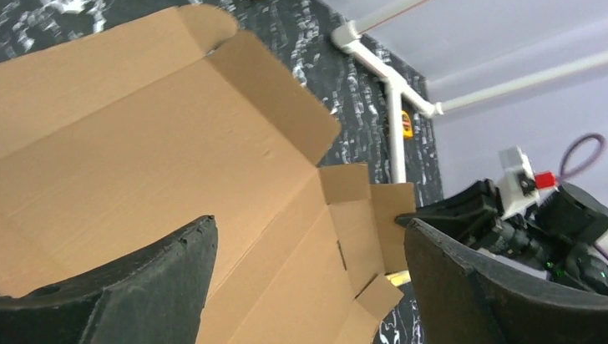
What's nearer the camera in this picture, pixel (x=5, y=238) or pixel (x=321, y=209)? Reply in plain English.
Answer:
I'd say pixel (x=5, y=238).
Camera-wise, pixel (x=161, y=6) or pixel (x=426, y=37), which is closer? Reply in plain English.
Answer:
Pixel (x=161, y=6) is nearer the lens.
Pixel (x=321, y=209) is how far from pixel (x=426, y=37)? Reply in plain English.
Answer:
55.2cm
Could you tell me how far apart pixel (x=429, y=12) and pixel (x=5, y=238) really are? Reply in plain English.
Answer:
My estimate is 76.6cm.
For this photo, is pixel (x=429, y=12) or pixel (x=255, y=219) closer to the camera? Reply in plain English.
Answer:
That's pixel (x=255, y=219).
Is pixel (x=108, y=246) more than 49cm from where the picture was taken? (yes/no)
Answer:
No.
